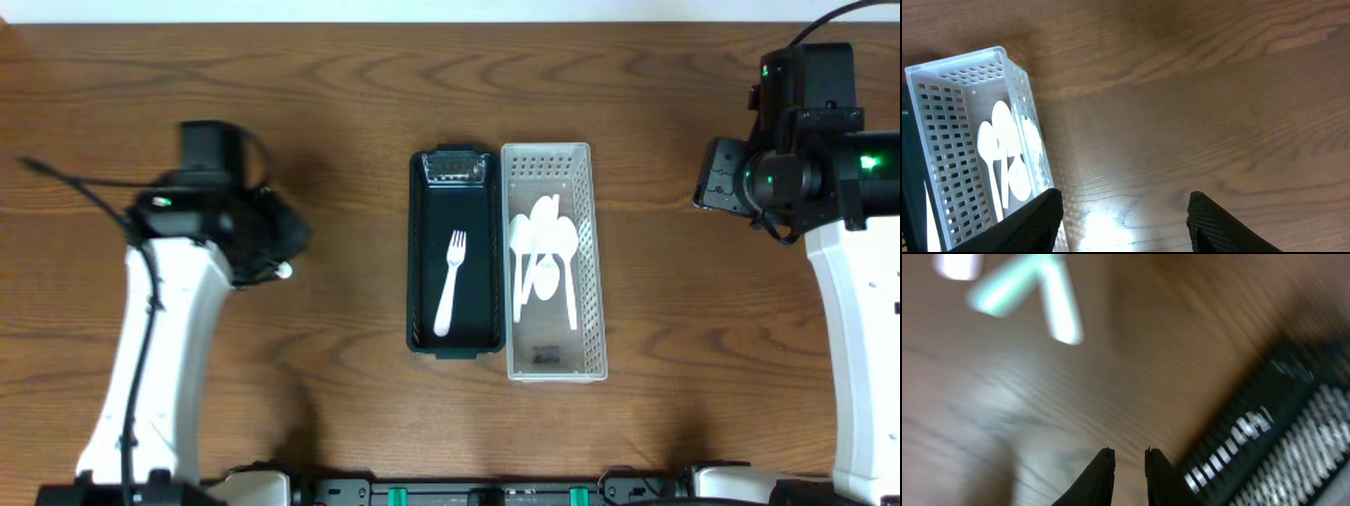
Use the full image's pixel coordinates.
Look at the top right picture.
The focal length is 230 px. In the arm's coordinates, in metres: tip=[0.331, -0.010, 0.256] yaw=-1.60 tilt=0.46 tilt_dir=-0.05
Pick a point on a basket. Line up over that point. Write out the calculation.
Basket: pixel (958, 91)
Spot straight below the gripper: (1122, 152)
Gap right in the image: about -0.252 m
Gap up in the image: about 0.092 m
Image right, in the arm's axes = (cos(yaw), sin(yaw)) = (cos(-1.60), sin(-1.60)) = (-0.029, -1.000)
Image up, in the arm's axes = (-sin(yaw), cos(yaw)) = (1.000, -0.029)
Move = gap right * image right + gap up * image up = -0.252 * (-0.029, -1.000) + 0.092 * (1.000, -0.029) = (0.099, 0.249) m
Target = tip + move = (0.331, -0.010) + (0.099, 0.249) = (0.430, 0.239) m
Length of the move = sqrt(0.099^2 + 0.249^2) = 0.268 m
Already lined up (within 0.02 m)? 0.268 >= 0.02, so no
